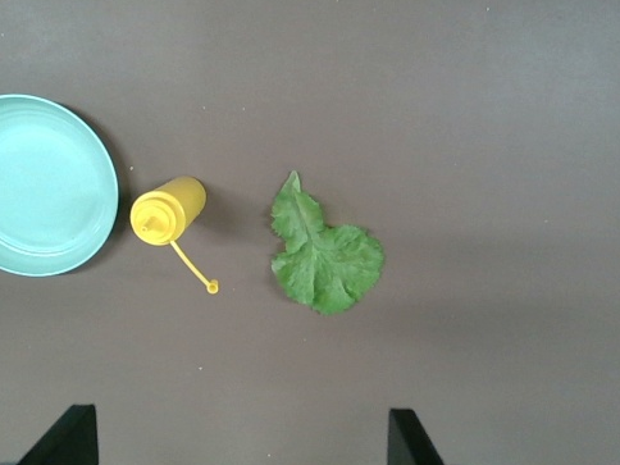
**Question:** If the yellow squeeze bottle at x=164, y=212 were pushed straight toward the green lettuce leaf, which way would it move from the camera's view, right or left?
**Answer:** right

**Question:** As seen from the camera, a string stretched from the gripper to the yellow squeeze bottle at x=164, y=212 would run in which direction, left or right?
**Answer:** left

